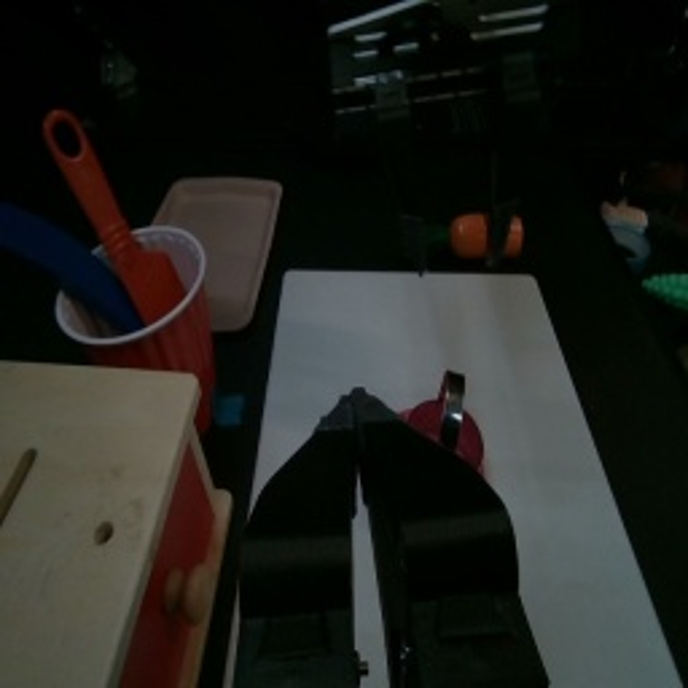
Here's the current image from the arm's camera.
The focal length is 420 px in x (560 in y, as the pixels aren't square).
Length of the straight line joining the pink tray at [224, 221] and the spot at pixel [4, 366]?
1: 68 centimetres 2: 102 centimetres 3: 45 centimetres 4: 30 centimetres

4

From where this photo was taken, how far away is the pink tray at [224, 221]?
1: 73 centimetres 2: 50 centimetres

2

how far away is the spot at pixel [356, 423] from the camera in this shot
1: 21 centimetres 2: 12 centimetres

2

